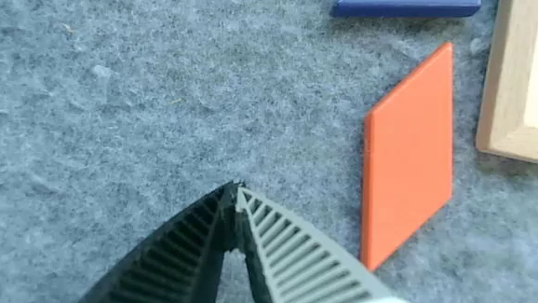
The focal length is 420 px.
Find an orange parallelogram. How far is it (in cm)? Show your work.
Location: (407, 166)
Edge pixels: (365, 155), (451, 157)
Span in pixels = √((451 − 365)² + (157 − 155)²) = 86 px
True span ≈ 2.6 cm
Depth = focal length × true span / span in pixels = 420 × 2.6 / 86 = 12.7 cm
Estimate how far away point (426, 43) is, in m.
0.139
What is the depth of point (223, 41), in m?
0.138
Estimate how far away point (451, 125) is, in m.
0.128
